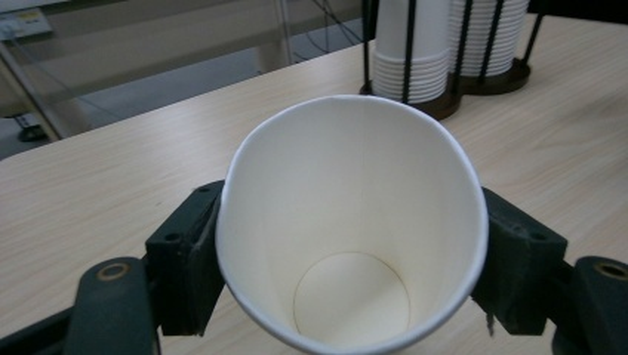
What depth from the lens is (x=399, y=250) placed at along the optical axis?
0.123 m

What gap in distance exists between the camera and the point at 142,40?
132.8 cm

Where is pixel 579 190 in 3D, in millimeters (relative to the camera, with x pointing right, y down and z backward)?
(185, 8, -222)

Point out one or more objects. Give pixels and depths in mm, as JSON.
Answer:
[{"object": "cup", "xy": [348, 244], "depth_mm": 142}]

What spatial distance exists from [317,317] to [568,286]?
0.089 metres

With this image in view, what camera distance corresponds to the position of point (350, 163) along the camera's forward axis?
102 millimetres

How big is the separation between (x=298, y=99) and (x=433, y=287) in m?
0.318

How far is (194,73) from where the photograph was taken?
2139 mm

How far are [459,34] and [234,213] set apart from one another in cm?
30.1

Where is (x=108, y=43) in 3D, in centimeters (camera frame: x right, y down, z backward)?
(-82.4, -54.1, -127.8)

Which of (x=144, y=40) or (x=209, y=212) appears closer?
(x=209, y=212)

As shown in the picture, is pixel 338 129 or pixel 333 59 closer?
pixel 338 129

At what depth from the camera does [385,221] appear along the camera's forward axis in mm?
119

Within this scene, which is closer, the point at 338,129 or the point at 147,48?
the point at 338,129

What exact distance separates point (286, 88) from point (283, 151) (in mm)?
340

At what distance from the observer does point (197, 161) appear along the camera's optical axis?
30.0 cm

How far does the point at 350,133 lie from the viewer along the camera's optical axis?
3.76 inches

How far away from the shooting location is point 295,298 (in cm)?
13.7
